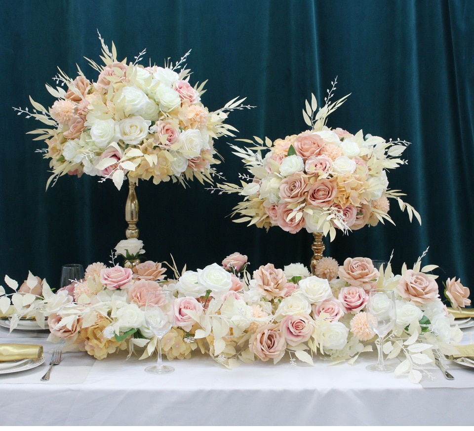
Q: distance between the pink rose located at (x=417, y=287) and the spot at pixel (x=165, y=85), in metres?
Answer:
0.835m.
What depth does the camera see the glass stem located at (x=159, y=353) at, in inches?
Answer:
67.2in.
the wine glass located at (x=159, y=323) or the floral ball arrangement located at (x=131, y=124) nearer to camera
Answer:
The wine glass.
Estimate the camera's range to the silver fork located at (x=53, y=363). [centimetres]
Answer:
171.4cm.
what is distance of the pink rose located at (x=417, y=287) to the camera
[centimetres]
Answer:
178.4cm.
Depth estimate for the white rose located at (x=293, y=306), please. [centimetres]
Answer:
176.2cm.
